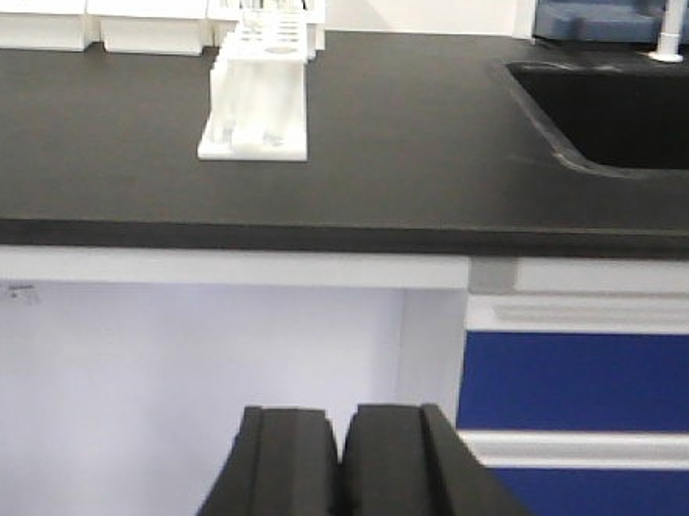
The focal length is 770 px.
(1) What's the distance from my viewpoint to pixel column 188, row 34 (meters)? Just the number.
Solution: 1.035
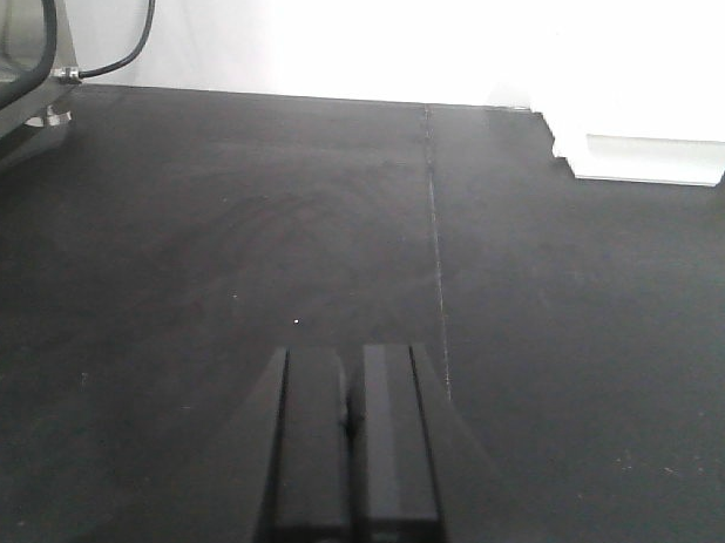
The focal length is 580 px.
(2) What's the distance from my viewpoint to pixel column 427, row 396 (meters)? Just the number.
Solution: 0.096
